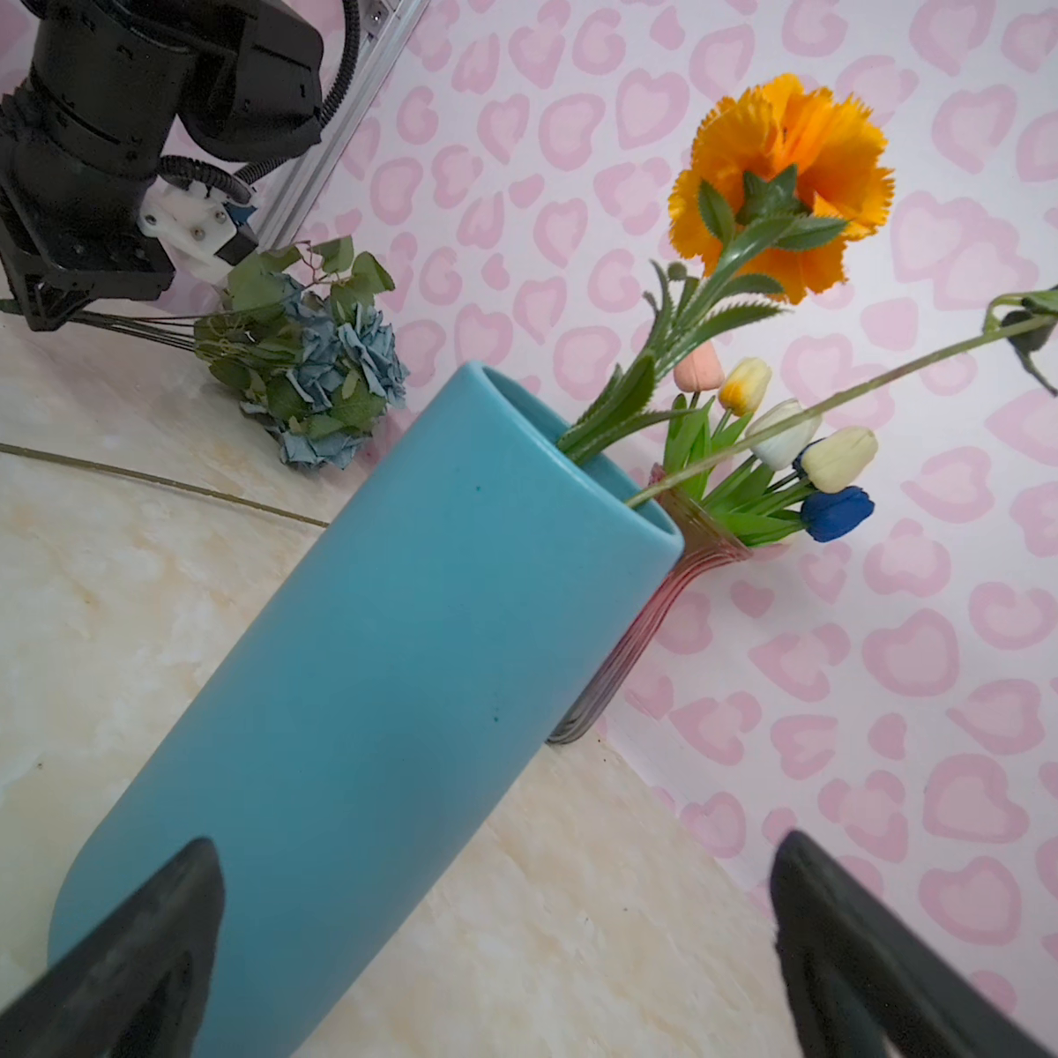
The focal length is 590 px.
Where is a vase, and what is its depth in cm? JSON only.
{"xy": [378, 707], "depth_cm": 13.5}
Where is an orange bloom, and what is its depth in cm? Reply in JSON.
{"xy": [784, 126], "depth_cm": 21.6}
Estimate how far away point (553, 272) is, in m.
0.62
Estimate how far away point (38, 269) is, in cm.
30.8
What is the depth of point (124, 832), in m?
0.17
